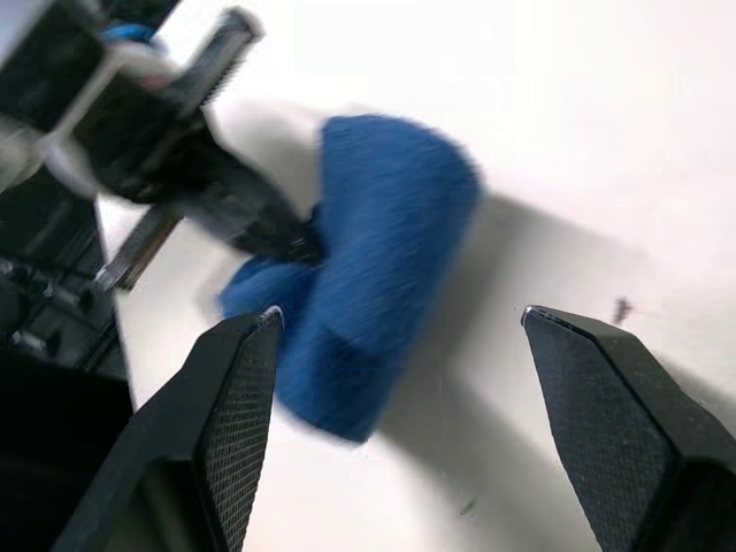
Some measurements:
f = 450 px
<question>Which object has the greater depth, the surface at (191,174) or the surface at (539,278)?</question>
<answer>the surface at (191,174)</answer>
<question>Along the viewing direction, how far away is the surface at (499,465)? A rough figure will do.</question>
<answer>about 11 centimetres</answer>
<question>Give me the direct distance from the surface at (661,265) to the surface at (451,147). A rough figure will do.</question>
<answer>about 6 centimetres</answer>
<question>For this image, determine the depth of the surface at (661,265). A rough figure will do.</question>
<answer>about 11 centimetres</answer>
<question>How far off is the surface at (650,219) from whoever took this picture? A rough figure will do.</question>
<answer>about 12 centimetres</answer>
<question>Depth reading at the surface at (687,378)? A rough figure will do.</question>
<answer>about 10 centimetres</answer>
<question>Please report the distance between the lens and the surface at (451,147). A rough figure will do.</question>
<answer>about 12 centimetres</answer>
